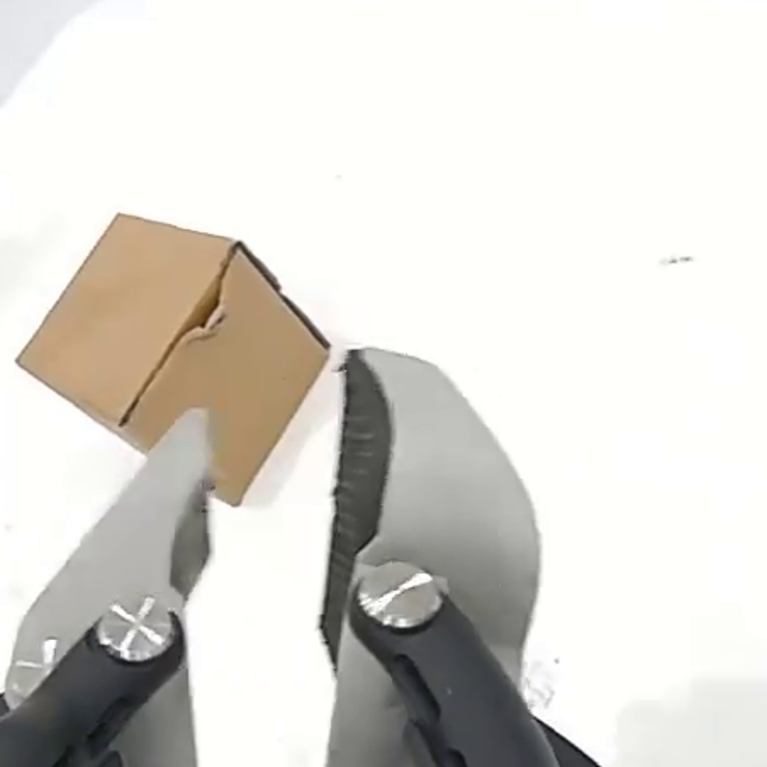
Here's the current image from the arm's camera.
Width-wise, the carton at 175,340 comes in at 11.1 centimetres.
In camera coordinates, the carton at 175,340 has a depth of 30.6 centimetres.
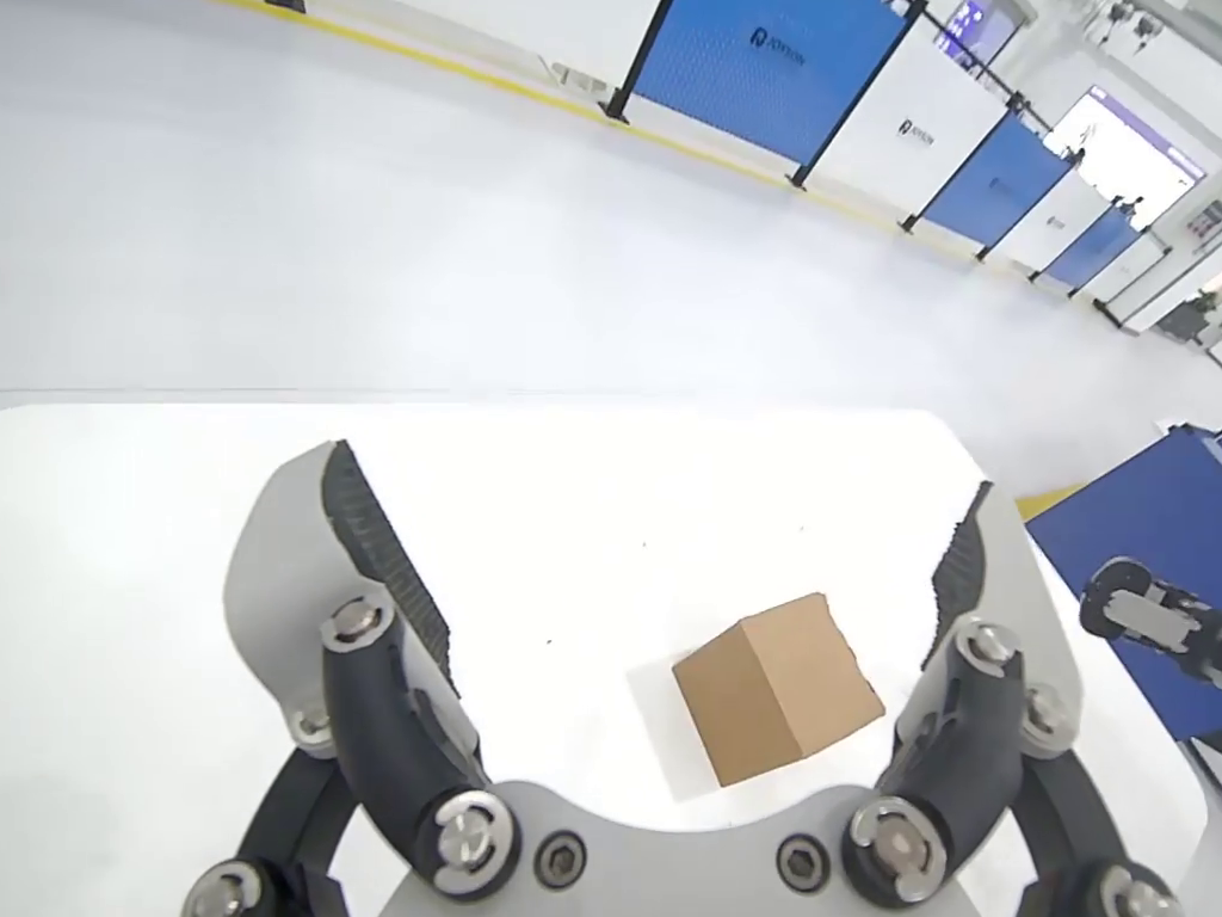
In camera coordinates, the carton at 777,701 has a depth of 31.6 centimetres.
